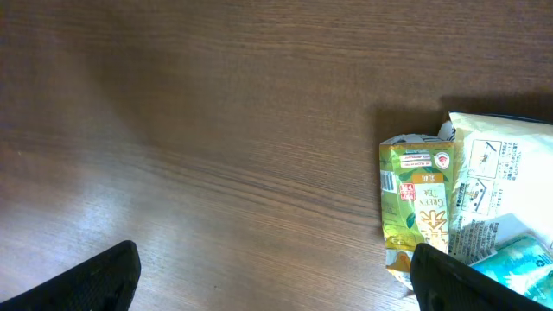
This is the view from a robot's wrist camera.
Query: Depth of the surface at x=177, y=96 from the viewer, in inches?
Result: 14.1 inches
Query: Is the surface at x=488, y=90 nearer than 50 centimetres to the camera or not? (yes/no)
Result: Yes
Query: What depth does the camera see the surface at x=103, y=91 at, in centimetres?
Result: 39.1 centimetres
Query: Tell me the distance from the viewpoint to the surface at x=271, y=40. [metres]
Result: 0.315 metres
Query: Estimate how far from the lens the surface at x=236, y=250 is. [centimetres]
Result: 35.7 centimetres
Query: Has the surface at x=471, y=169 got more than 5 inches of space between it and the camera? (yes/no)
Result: Yes
